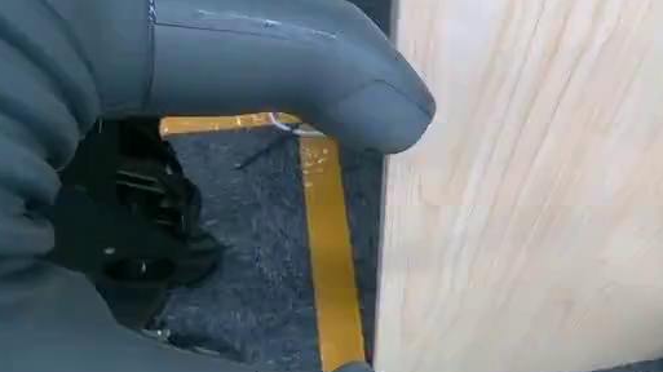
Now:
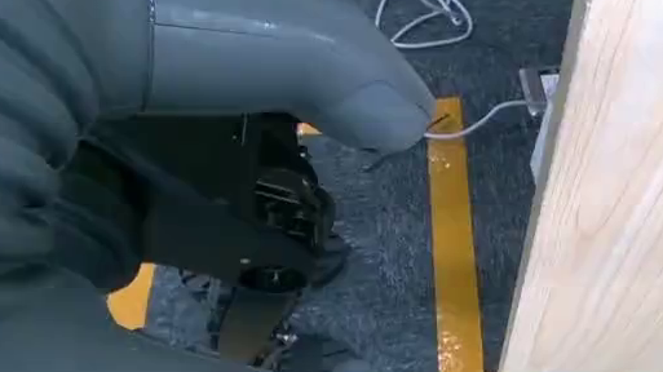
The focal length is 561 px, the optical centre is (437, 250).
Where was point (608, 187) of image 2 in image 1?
[442, 160]
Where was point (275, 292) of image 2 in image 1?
[141, 282]
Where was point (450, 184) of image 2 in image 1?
[323, 179]
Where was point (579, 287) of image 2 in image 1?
[433, 255]
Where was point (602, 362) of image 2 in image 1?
[467, 329]
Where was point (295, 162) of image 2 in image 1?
[158, 153]
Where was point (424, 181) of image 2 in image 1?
[297, 177]
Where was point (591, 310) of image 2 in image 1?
[447, 278]
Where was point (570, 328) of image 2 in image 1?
[432, 297]
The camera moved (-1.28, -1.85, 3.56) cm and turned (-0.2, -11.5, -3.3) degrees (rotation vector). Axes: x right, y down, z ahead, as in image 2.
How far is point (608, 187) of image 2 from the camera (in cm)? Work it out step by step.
Same point in image 1: (442, 160)
Lens distortion: small
Without the rotation = (442, 160) rotated by (0.2, 11.5, 3.3) degrees = (562, 160)
Shift in x = 562 − 608 = -46 px
Pixels from centre = 562 − 437 = 125 px
Depth = (focal length × move right − pixels from centre × move ahead) / shift = (561 × (-1.28) − 125 × 3.56) / (-46) = (-718.08 − 445) / (-46) = -1163.08 / (-46) = 25.3 cm
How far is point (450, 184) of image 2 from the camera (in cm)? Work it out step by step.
Same point in image 1: (323, 179)
Lens distortion: small
Without the rotation = (323, 179) rotated by (0.2, 11.5, 3.3) degrees = (441, 175)
Shift in x = 441 − 450 = -9 px, too small to triangulate
Depth by eye ≈ 87.5 cm
